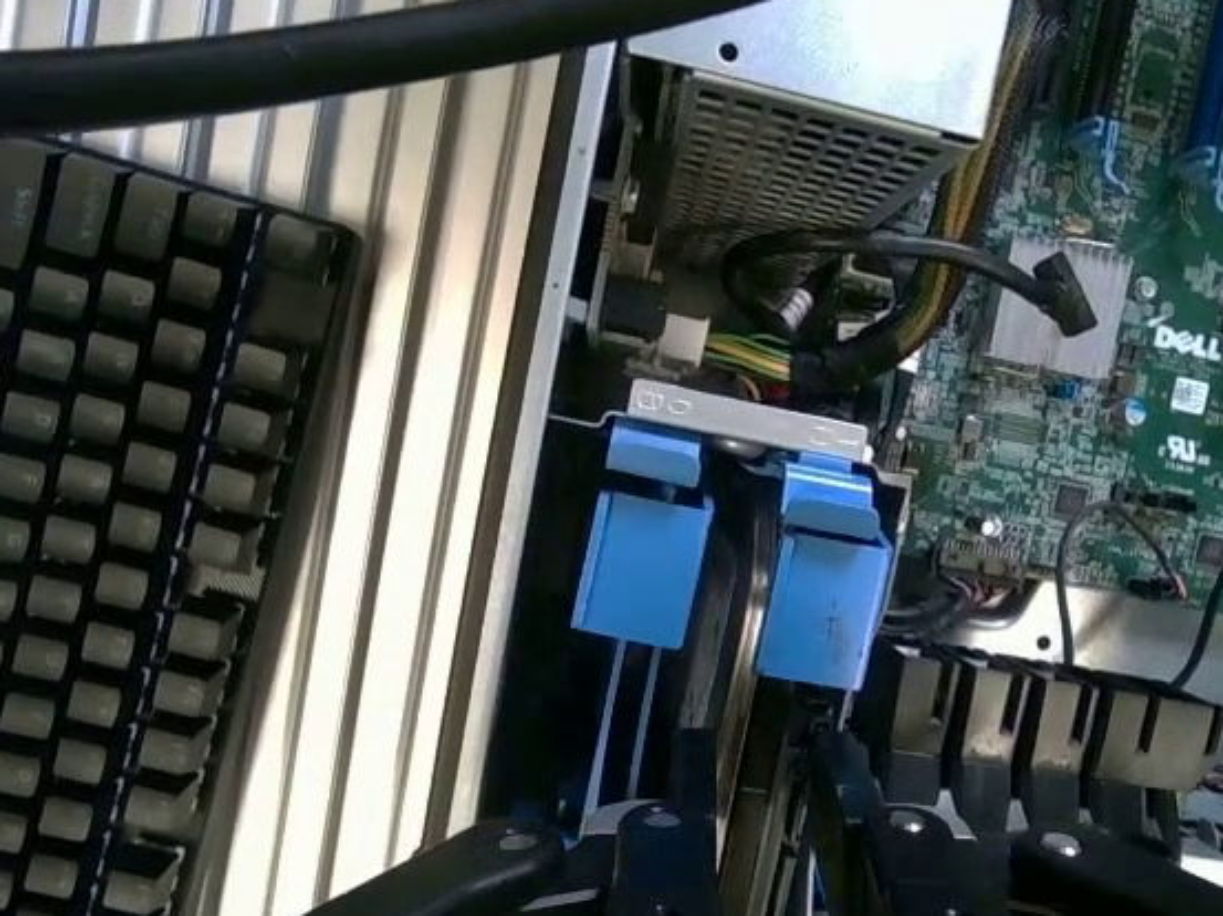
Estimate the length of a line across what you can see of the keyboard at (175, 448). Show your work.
Physical size: about 23.9 cm
Endpoints: (175, 178), (175, 903)
Size in the image = 903 - 178 = 725 px
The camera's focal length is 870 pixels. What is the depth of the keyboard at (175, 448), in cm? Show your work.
Distance = focal length * physical size / size in the image = 870 * 23.9 / 725 = 28.7 cm
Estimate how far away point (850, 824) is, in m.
0.12
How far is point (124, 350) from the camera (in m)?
0.26
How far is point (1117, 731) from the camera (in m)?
0.24
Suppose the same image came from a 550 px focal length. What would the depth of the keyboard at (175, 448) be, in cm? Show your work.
Distance = focal length * physical size / size in the image = 550 * 23.9 / 725 = 18.1 cm
